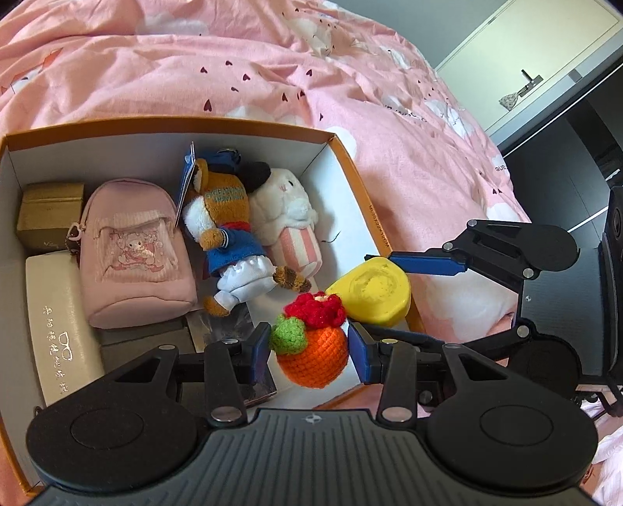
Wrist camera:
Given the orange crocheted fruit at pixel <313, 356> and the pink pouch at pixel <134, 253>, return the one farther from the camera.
pink pouch
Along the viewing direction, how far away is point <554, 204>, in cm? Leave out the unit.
141.8
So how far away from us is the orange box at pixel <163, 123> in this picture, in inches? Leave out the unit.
6.7
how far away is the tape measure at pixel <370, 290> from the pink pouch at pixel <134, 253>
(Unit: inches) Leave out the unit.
6.5
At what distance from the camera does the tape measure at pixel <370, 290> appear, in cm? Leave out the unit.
18.9
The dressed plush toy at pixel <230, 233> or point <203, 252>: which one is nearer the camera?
dressed plush toy at pixel <230, 233>
